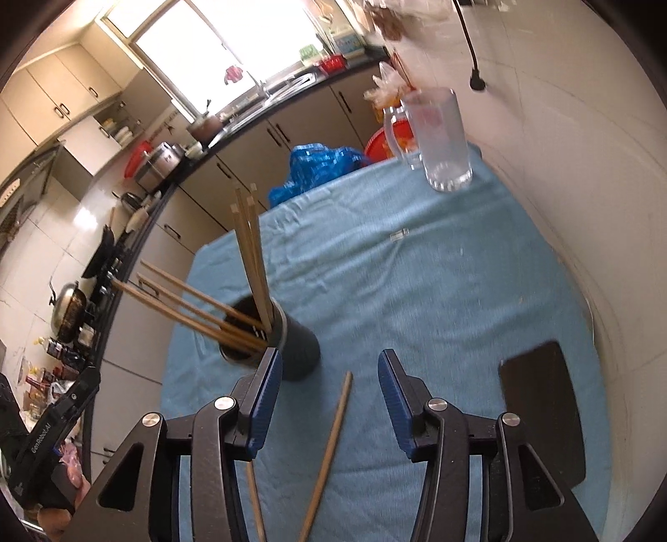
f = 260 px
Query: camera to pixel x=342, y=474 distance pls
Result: Somewhere near 0.223 metres.
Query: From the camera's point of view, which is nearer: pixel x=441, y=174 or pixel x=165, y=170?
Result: Pixel x=441, y=174, I think.
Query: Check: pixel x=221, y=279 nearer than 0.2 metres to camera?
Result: no
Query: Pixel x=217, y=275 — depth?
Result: 0.525 metres, roughly.
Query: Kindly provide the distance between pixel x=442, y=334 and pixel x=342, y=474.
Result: It comes to 0.190 metres.
